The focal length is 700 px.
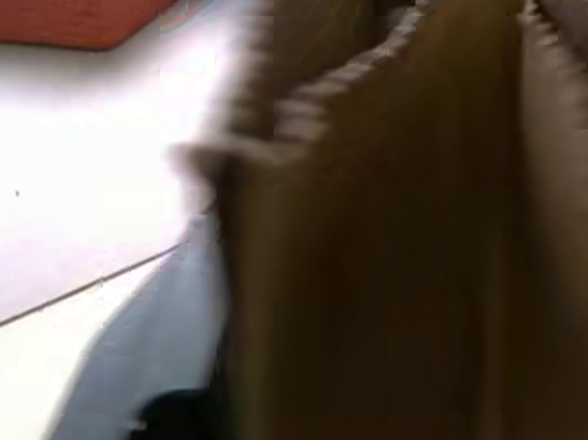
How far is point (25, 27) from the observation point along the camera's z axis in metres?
0.37

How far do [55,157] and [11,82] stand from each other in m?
0.08

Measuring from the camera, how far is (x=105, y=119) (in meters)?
0.32

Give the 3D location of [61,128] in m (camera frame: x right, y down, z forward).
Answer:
(-0.101, -0.041, 0.319)

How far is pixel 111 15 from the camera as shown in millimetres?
361

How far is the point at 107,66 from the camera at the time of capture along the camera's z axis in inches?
14.15

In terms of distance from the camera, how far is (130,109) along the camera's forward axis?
0.33 meters

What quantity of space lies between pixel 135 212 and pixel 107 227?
0.01 metres

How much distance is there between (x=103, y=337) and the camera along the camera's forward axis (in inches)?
3.15

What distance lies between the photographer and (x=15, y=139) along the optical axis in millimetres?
317

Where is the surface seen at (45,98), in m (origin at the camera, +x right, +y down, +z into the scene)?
(-0.117, -0.058, 0.343)

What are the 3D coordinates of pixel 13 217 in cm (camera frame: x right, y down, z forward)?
(-10.3, -0.2, 27.3)

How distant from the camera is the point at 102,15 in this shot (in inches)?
14.09

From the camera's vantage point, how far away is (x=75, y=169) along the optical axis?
291mm
